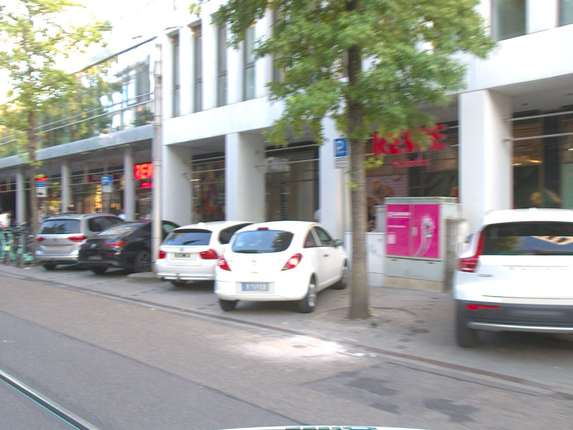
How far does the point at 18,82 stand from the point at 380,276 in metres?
13.3

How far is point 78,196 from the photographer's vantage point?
34.4 meters

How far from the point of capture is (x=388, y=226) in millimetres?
12167

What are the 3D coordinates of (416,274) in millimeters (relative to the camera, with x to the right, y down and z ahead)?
(2628, 1152, 11655)

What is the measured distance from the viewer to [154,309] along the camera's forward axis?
34.1ft

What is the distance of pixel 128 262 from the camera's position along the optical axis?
50.7 feet

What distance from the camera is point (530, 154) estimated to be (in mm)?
17470

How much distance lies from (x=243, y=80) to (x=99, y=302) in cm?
847

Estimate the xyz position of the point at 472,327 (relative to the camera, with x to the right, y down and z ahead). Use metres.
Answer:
(2.23, 1.29, 6.90)

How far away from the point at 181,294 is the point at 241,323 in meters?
3.75

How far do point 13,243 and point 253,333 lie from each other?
14.6m

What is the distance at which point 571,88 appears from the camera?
11204mm

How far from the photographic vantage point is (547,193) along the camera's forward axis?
46.1 ft

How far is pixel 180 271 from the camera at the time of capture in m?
12.6

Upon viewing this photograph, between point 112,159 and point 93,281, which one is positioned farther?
point 112,159

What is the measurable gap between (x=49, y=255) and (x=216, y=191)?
8.35m

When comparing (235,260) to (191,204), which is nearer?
(235,260)

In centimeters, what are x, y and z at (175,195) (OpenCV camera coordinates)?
(-389, -64, 2035)

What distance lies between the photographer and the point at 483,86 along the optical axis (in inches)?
444

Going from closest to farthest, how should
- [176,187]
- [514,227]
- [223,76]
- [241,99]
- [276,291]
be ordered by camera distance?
[514,227]
[276,291]
[241,99]
[223,76]
[176,187]

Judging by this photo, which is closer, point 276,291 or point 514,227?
point 514,227

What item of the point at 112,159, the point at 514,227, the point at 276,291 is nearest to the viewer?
the point at 514,227

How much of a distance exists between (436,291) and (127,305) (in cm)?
589
